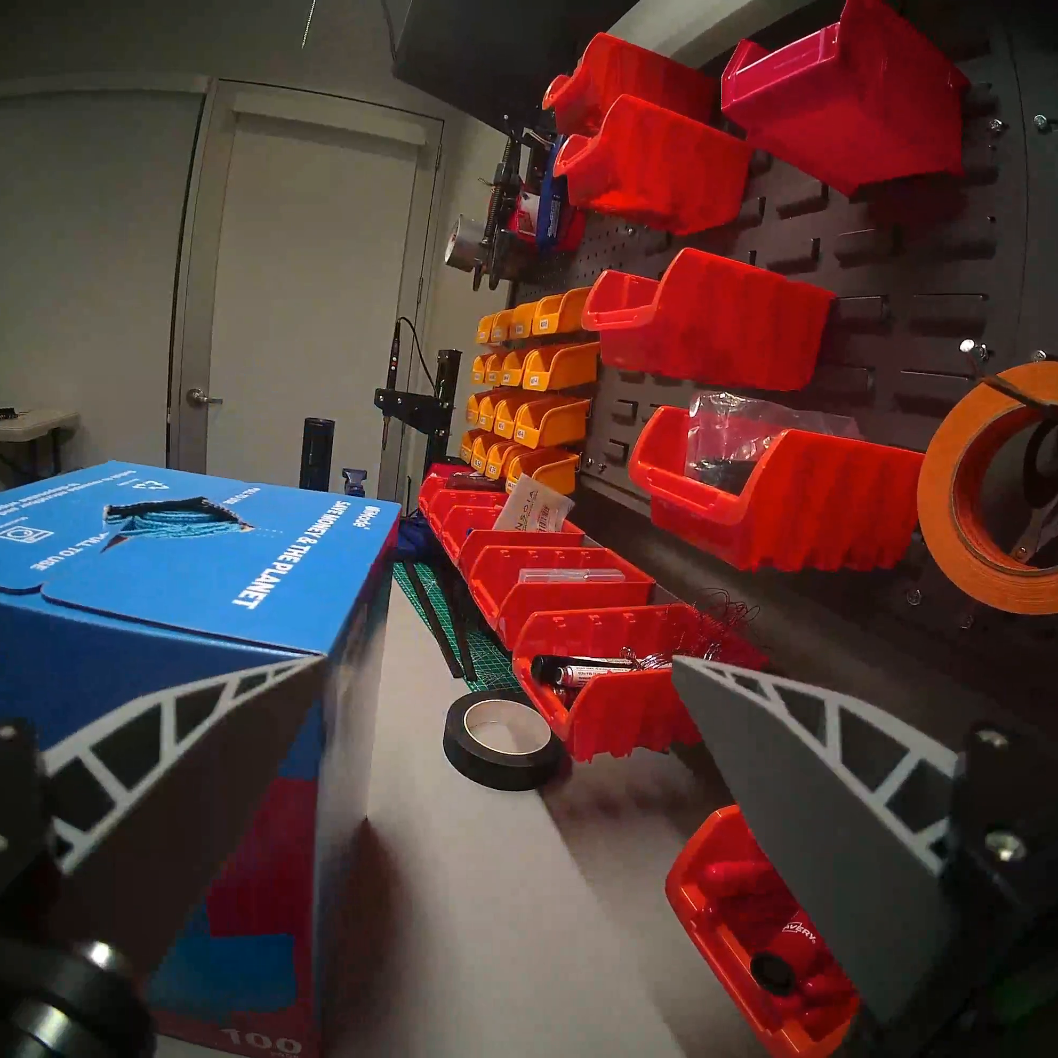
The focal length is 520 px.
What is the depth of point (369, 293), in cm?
239.8
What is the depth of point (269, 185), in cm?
212.8
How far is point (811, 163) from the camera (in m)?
0.304
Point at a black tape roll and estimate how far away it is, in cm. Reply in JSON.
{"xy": [501, 744], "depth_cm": 44.6}
